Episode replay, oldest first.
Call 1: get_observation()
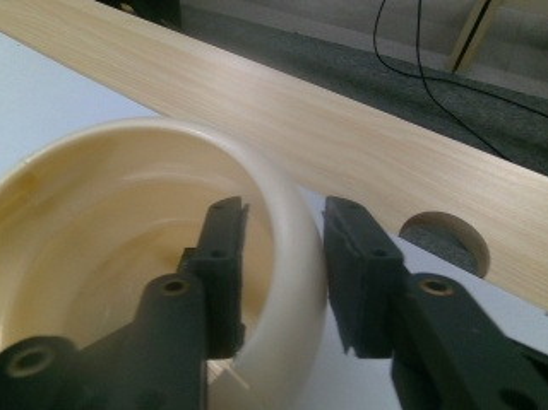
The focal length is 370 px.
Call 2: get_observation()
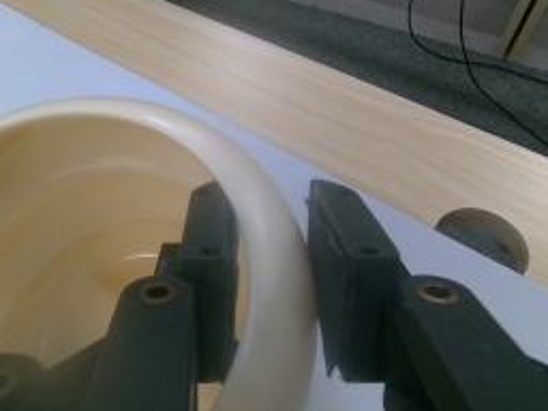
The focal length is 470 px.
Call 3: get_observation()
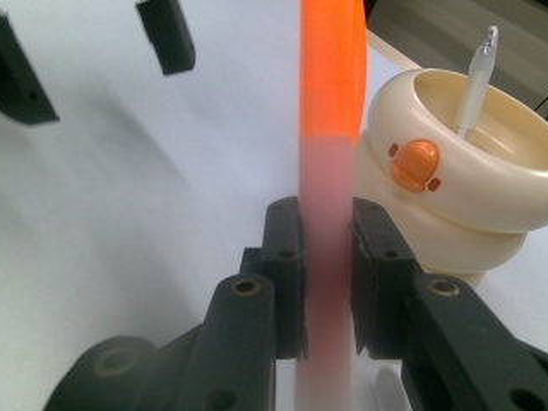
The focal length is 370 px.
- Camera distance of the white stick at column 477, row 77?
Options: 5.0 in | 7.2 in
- 7.2 in
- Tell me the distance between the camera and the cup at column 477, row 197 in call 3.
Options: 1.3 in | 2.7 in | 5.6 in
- 5.6 in
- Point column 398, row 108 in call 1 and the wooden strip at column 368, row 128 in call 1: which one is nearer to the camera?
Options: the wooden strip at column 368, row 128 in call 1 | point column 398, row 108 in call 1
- the wooden strip at column 368, row 128 in call 1
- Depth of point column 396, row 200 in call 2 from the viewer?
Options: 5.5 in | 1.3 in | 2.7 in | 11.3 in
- 11.3 in
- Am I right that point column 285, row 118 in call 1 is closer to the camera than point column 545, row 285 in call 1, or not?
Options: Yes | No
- No
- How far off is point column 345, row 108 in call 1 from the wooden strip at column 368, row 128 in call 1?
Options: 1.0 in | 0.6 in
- 1.0 in
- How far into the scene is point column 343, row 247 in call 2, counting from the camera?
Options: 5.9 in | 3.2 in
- 3.2 in
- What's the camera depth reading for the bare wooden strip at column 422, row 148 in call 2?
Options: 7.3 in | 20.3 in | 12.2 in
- 12.2 in
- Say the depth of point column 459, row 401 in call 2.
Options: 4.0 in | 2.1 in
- 2.1 in
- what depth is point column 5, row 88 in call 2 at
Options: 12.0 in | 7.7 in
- 12.0 in
